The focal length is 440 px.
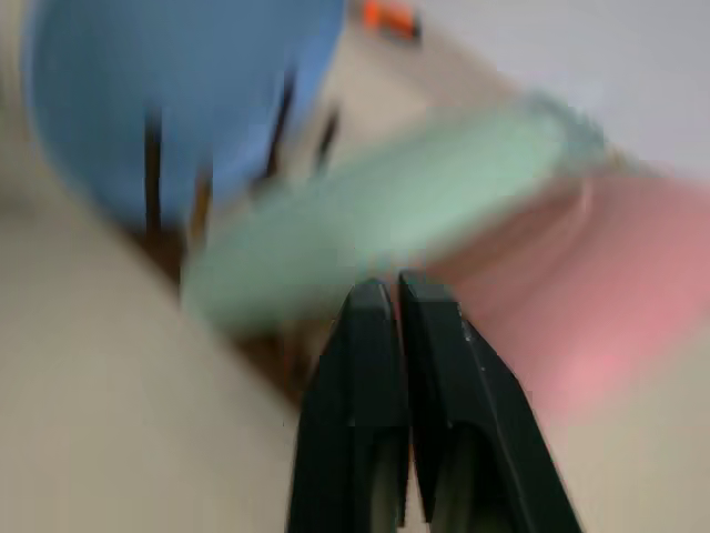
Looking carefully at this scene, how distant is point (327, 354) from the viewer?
0.069 meters

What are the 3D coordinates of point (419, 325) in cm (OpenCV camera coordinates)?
(1.2, 1.0, 7.3)

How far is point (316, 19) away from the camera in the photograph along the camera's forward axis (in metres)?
0.283

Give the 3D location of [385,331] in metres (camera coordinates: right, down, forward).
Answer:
(0.006, 0.010, 0.070)

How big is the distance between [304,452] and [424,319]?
1.10 inches

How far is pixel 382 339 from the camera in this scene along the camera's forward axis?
6.8 centimetres

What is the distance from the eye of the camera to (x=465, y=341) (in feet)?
0.221

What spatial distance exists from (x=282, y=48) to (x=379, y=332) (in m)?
0.261

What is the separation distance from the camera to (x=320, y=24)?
11.30 inches

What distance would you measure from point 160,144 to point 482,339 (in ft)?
0.638

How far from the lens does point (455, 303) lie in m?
0.075

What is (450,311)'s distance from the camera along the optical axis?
0.073 meters

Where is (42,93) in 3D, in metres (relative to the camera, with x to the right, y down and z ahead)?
(-0.127, -0.071, 0.179)

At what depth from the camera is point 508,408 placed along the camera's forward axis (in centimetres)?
6.2

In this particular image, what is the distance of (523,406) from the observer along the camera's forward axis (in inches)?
2.45
